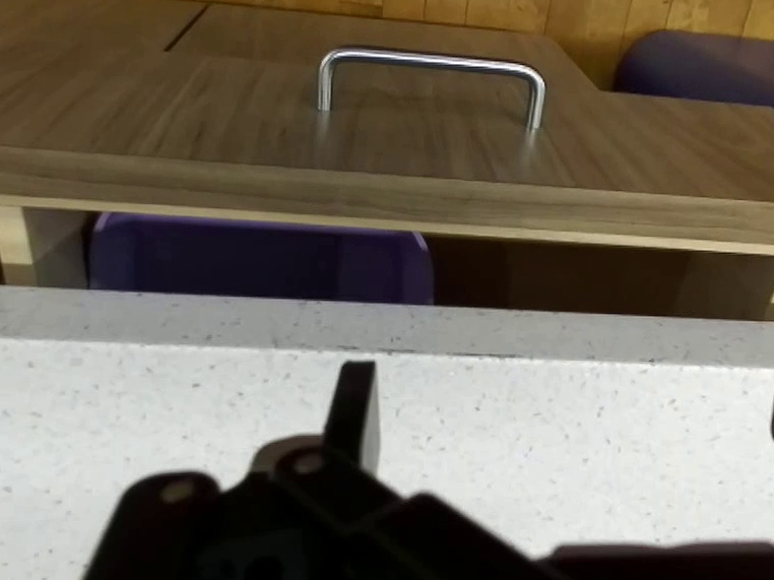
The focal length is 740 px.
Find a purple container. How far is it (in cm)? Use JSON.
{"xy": [172, 255], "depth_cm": 39.4}
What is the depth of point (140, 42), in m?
0.714
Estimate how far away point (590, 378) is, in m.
0.299
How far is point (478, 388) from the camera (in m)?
0.296
